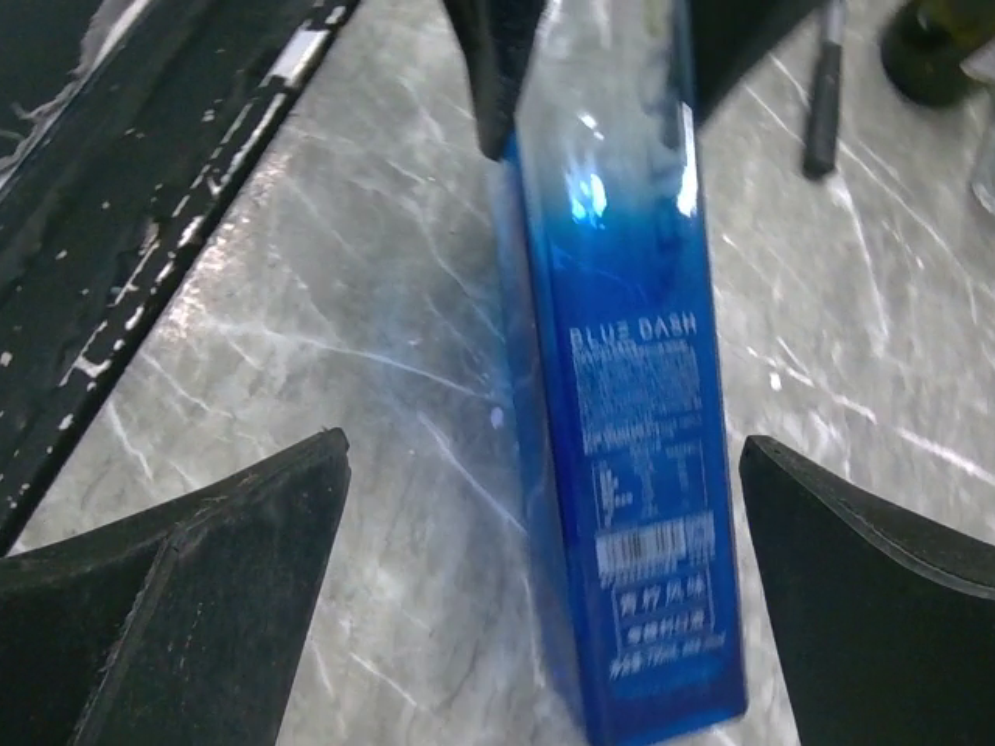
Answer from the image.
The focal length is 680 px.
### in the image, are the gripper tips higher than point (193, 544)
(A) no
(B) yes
B

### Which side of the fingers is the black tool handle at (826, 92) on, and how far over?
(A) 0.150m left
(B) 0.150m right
B

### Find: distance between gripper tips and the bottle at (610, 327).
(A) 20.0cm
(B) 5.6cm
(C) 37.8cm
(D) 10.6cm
B

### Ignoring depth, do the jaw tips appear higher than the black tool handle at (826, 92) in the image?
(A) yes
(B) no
B

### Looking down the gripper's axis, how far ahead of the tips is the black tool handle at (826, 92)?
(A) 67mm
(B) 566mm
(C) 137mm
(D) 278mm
D

